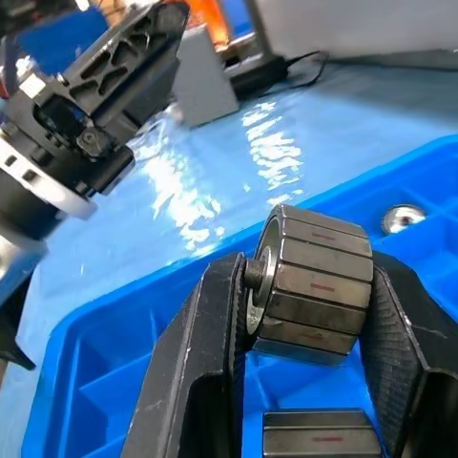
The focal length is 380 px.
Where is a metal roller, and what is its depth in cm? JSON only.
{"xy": [308, 277], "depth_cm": 7.8}
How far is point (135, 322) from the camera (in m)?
0.265
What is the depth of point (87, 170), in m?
0.191
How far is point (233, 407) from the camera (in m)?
0.064
